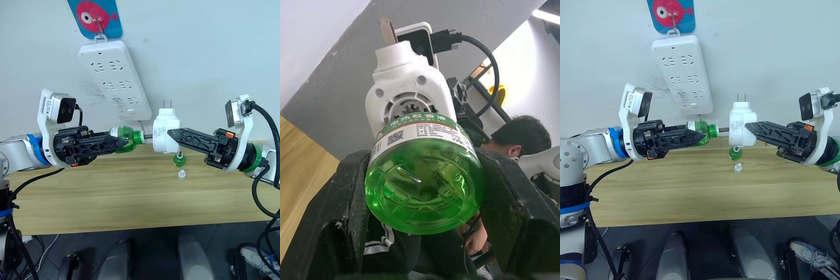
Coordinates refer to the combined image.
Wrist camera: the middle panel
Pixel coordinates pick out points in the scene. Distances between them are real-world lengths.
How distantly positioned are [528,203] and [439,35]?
176mm

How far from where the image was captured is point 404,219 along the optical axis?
9.0 centimetres

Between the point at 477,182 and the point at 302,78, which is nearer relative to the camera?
the point at 477,182

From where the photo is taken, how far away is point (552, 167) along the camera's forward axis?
31.7cm

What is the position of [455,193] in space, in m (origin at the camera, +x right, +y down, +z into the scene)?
(0.013, 0.019, 0.085)

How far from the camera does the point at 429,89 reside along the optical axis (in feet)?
0.466

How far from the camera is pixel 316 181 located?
0.482 meters

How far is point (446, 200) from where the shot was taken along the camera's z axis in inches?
3.43

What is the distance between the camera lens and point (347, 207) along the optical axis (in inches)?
2.38

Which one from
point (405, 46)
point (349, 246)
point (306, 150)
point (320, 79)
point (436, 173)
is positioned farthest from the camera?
point (320, 79)

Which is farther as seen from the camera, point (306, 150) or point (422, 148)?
point (306, 150)

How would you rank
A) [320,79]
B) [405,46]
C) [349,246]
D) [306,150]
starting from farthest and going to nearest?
[320,79] > [306,150] > [405,46] > [349,246]

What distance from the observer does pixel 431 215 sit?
9.0 cm

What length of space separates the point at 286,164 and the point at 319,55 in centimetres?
32.2

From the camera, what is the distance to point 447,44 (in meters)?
0.207

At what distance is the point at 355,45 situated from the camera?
2.146 feet

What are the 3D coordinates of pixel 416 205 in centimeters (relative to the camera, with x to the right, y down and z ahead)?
(-0.1, 2.5, 8.9)

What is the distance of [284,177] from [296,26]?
267mm

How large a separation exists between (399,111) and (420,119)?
6.1cm

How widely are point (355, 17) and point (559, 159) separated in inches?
22.65

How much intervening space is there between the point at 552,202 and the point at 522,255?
17 millimetres

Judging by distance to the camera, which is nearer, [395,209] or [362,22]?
[395,209]

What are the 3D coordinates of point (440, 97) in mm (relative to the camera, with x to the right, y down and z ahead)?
(12, -27, 145)
